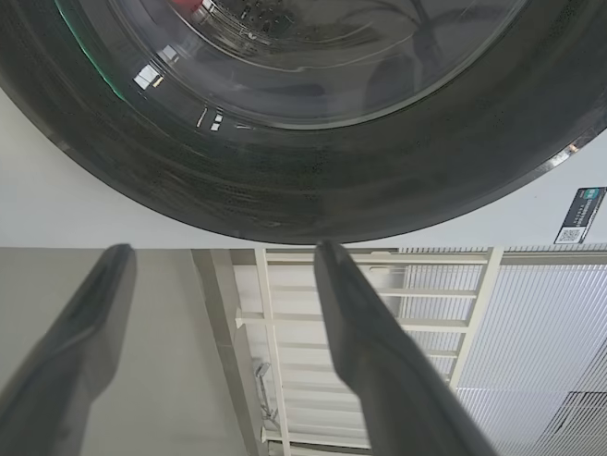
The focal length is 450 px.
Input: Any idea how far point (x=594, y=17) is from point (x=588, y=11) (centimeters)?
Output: 0.5 centimeters
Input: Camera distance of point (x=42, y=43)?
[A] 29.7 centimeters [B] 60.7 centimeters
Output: [A]
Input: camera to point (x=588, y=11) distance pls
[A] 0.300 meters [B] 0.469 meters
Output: [A]
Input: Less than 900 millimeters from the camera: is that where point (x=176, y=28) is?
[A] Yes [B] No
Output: [A]
